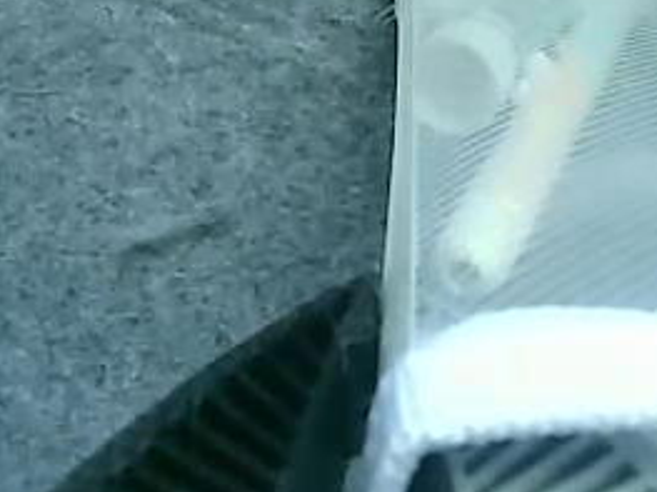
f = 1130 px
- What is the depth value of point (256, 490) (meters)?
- 0.105m.
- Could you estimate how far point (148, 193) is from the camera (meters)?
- 0.288m.
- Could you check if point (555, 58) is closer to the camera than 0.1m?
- No.
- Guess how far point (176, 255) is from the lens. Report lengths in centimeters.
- 28.7cm.
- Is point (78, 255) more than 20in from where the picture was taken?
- No.
